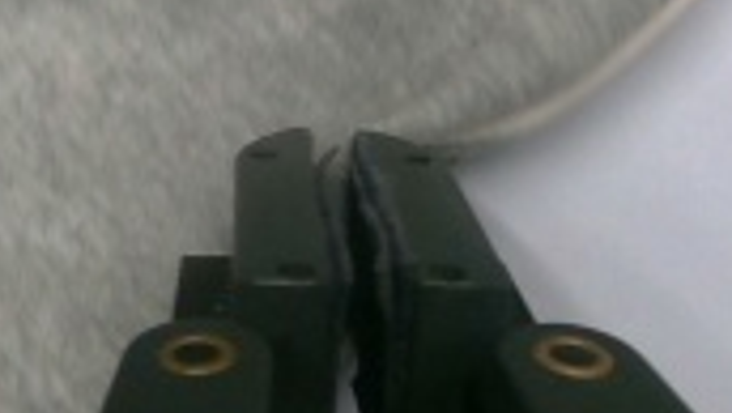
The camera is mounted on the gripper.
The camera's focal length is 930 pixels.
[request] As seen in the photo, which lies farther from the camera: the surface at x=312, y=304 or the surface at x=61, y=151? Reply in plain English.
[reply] The surface at x=61, y=151 is deeper.
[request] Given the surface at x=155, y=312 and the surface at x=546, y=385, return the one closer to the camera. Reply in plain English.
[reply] The surface at x=546, y=385 is closer.
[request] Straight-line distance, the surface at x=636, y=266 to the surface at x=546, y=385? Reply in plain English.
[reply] Close to 5.1 cm.
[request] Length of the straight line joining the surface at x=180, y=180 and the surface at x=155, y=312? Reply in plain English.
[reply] Somewhere around 1.7 cm.
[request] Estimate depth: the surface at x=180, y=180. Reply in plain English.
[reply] Estimated at 11.2 cm.
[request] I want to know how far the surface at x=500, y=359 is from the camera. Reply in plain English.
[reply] 7.2 cm.
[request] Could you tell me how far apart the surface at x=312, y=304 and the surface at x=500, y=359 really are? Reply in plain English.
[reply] Straight line: 1.6 cm.
